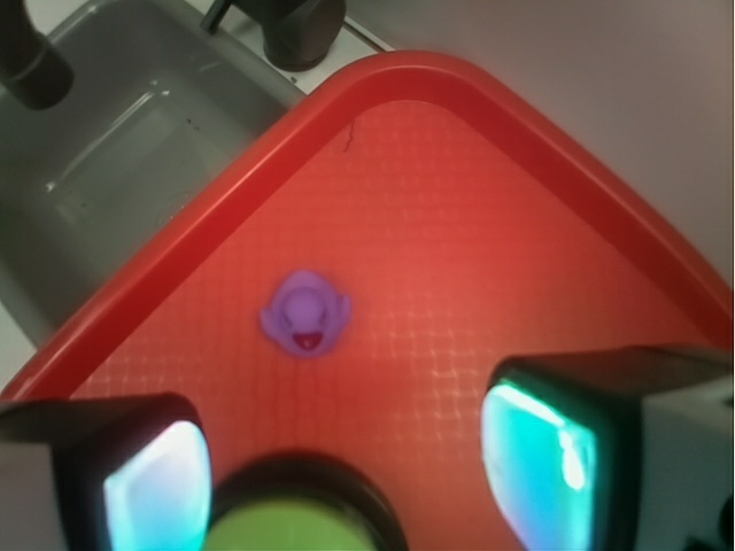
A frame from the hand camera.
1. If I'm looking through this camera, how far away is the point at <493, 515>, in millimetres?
143
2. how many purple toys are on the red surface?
There's one purple toy.
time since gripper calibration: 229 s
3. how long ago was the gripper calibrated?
The gripper was calibrated 229 s ago.
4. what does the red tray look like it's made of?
textured plastic
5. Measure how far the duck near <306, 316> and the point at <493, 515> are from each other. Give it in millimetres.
107
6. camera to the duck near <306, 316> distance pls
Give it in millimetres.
140
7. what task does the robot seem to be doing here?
probably picking up the small purple toy
